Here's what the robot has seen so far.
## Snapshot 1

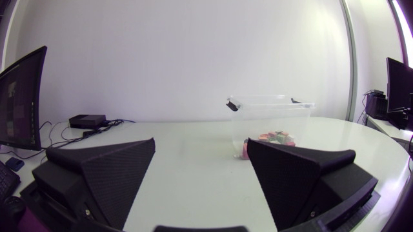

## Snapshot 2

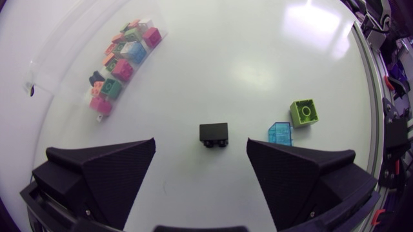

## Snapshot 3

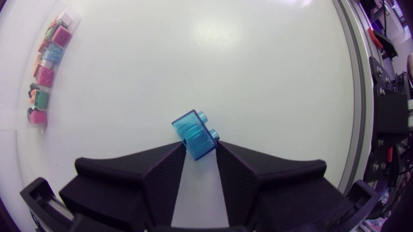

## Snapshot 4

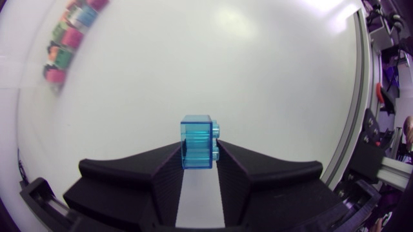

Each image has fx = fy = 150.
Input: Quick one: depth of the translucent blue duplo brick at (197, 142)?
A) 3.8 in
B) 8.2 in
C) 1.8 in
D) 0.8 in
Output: A
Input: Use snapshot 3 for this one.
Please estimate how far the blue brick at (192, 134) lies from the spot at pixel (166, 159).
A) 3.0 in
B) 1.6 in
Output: B
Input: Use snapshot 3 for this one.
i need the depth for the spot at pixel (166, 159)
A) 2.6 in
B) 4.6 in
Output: A
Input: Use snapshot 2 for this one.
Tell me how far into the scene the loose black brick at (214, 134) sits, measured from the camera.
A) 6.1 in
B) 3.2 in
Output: A
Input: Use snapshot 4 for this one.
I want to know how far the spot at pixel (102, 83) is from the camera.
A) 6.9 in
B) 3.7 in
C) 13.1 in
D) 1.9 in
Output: A
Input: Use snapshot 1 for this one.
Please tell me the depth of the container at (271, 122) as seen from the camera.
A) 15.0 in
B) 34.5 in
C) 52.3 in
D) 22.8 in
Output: A
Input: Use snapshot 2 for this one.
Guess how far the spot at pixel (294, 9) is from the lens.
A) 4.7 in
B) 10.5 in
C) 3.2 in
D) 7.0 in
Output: B
